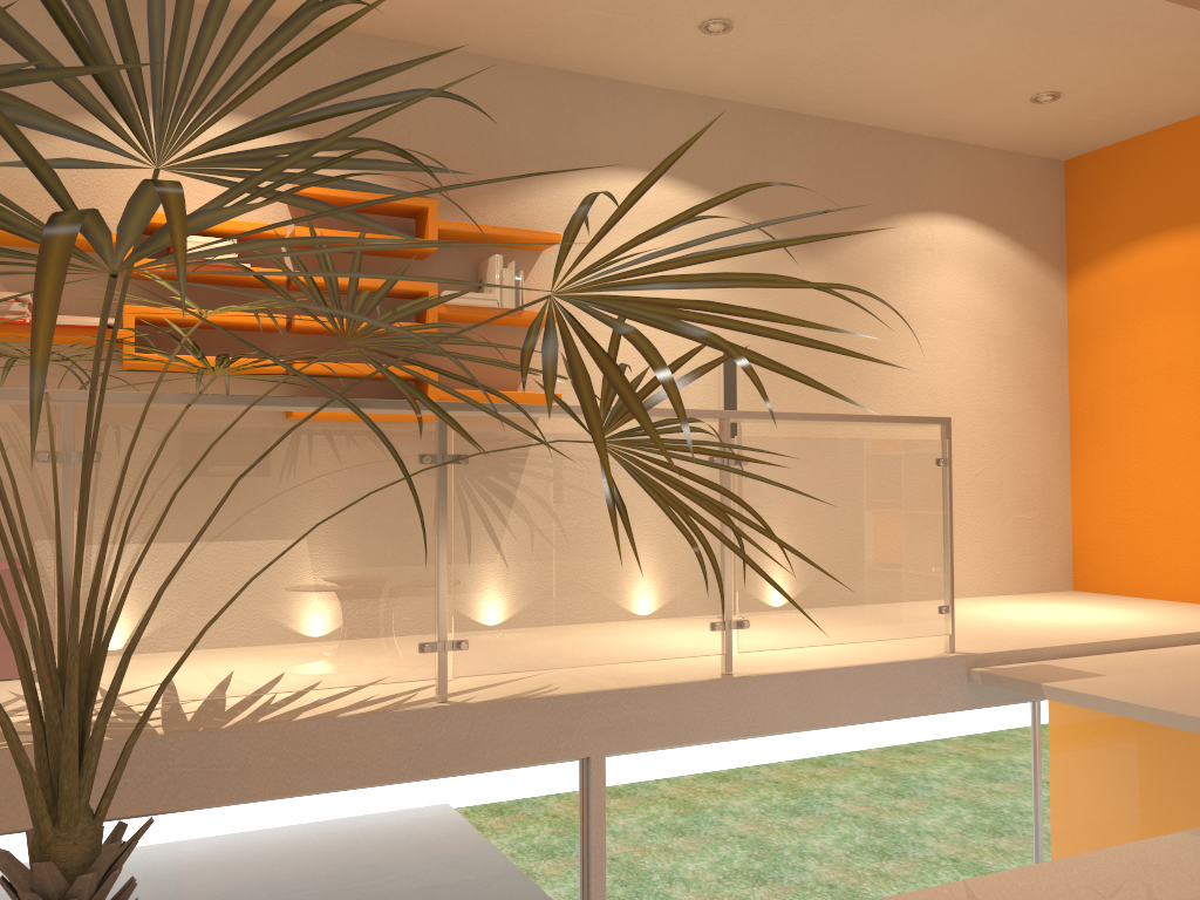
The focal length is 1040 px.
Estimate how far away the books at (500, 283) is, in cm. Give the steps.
Edge pixels: (501, 256), (500, 307)
True span: about 22.3 cm
Span in pixels = sqrt((501 - 500)^2 + (307 - 256)^2) = 51 px
Depth = focal length * true span / span in pixels = 1040 * 22.3 / 51 = 454.7 cm
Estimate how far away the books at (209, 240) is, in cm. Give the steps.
Edge pixels: (187, 244), (236, 239)
True span: about 19.4 cm
Span in pixels = sqrt((236 - 187)^2 + (244 - 239)^2) = 49 px
Depth = focal length * true span / span in pixels = 1040 * 19.4 / 49 = 411.8 cm
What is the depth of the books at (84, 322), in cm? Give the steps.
Edge pixels: (57, 320), (111, 322)
True span: about 20.3 cm
Span in pixels = sqrt((111 - 57)^2 + (322 - 320)^2) = 54 px
Depth = focal length * true span / span in pixels = 1040 * 20.3 / 54 = 391.0 cm
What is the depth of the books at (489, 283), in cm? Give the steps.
Edge pixels: (499, 253), (496, 304)
True span: about 22.3 cm
Span in pixels = sqrt((499 - 496)^2 + (304 - 253)^2) = 51 px
Depth = focal length * true span / span in pixels = 1040 * 22.3 / 51 = 454.7 cm
